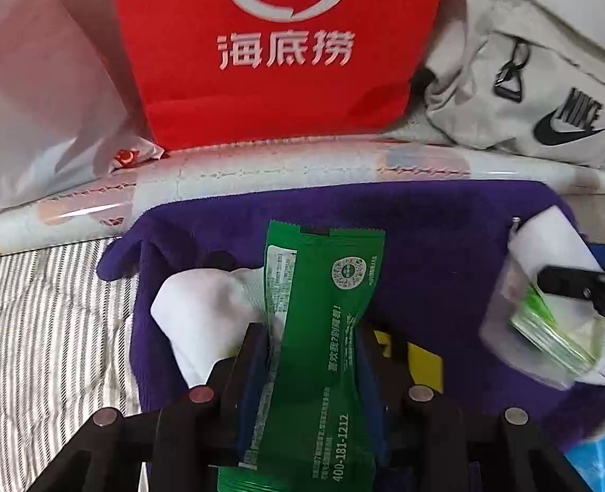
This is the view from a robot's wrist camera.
**Question:** Now determine: point (246, 486) or point (86, 346), which is farther from the camera?
**Answer:** Point (86, 346) is more distant.

**Question:** Which is farther from the spot the photo was taken from, point (319, 213) or point (138, 284)?
**Answer:** The more distant is point (319, 213).

**Question:** Distance of point (492, 247) from the lens?
**Answer:** 227 mm or so.

**Question:** How far away does point (521, 190) sit from the point where this was shot?
**Answer:** Its depth is about 231 mm.

**Question:** Need depth of point (307, 163) from the camera.
**Answer:** That's 211 mm.

**Question:** Kindly provide the distance between point (138, 284) and point (492, 247).
**Answer:** Roughly 251 mm in a straight line.

